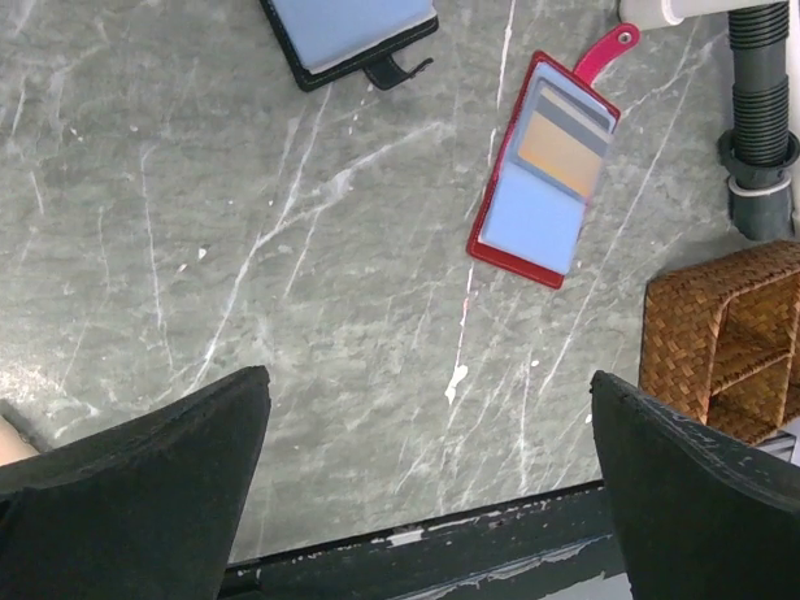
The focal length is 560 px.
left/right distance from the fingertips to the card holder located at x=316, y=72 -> 7.4 centimetres left
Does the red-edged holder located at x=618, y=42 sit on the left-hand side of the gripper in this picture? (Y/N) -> N
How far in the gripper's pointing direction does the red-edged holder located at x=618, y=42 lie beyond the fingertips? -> about 34.5 centimetres
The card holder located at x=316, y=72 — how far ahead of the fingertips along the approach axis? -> about 23.0 centimetres
